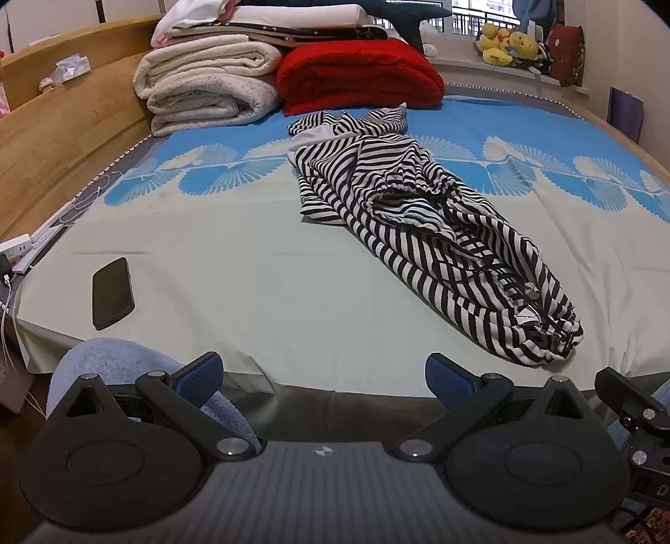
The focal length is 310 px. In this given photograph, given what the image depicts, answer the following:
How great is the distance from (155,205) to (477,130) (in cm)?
90.2

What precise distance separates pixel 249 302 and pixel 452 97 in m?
1.217

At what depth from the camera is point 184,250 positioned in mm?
484

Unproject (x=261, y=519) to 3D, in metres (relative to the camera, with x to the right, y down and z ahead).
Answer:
(-0.011, 0.040, 0.039)

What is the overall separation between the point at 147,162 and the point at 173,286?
646mm

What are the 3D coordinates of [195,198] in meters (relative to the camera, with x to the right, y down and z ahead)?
(-0.286, -0.176, 0.619)

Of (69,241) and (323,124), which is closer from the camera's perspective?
(69,241)

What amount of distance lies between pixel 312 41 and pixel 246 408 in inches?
43.36

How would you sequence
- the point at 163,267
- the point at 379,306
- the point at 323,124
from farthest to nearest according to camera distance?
the point at 323,124 → the point at 163,267 → the point at 379,306

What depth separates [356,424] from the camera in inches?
11.89

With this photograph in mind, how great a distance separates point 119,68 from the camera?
793 mm

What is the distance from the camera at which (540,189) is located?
1.695 feet

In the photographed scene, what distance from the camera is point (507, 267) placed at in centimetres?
34.6

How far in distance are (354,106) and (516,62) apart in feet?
3.634

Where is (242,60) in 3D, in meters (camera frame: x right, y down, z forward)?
(-0.287, -0.744, 0.835)

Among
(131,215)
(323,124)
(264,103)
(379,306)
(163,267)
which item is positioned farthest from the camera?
(264,103)

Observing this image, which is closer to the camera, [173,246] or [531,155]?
[173,246]

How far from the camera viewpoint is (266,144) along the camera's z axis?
0.792m

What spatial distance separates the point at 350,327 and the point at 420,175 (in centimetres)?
29.0

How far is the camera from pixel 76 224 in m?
0.593

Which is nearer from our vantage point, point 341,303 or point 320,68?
point 341,303

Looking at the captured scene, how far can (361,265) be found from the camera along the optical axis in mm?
417

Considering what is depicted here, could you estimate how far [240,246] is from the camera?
47.5 cm
